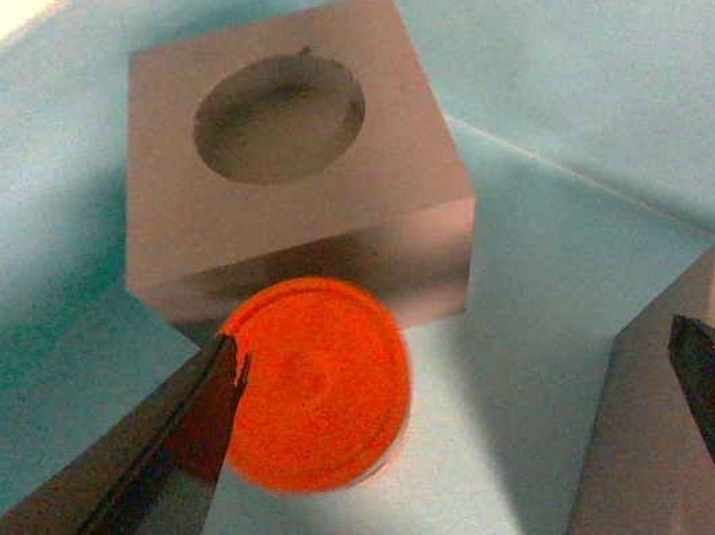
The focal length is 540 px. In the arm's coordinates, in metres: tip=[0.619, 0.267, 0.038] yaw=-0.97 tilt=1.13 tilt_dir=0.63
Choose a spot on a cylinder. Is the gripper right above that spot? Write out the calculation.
Cylinder: at (315, 380)
Going straight down, the gripper lands at: (425, 453)
Error right in the image ≈ -0.025 m
Error up in the image ≈ -0.001 m
Image right, in the arm's axes = (cos(yaw), sin(yaw)) = (cos(-0.97), sin(-0.97)) = (0.565, -0.825)
Image up, in the arm's axes = (-sin(yaw), cos(yaw)) = (0.825, 0.565)
Move = error right * image right + error up * image up = -0.025 * (0.565, -0.825) + (-0.001) * (0.825, 0.565) = (-0.015, 0.020) m
Goal = tip + move = (0.619, 0.267) + (-0.015, 0.020) = (0.604, 0.287) m
Distance to move = sqrt((-0.015)^2 + 0.020^2) = 0.025 m
Lined up (within 0.02 m)? 0.025 >= 0.02, so no
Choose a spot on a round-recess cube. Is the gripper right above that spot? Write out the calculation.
Round-recess cube: at (294, 171)
Going straight down, the gripper lands at: (425, 453)
Error right in the image ≈ -0.037 m
Error up in the image ≈ 0.061 m
Image right, in the arm's axes = (cos(yaw), sin(yaw)) = (cos(-0.97), sin(-0.97)) = (0.565, -0.825)
Image up, in the arm's axes = (-sin(yaw), cos(yaw)) = (0.825, 0.565)
Move = error right * image right + error up * image up = -0.037 * (0.565, -0.825) + 0.061 * (0.825, 0.565) = (0.029, 0.065) m
Goal = tip + move = (0.619, 0.267) + (0.029, 0.065) = (0.648, 0.332) m
Distance to move = sqrt(0.029^2 + 0.065^2) = 0.071 m
Lined up (within 0.02 m)? 0.071 >= 0.02, so no
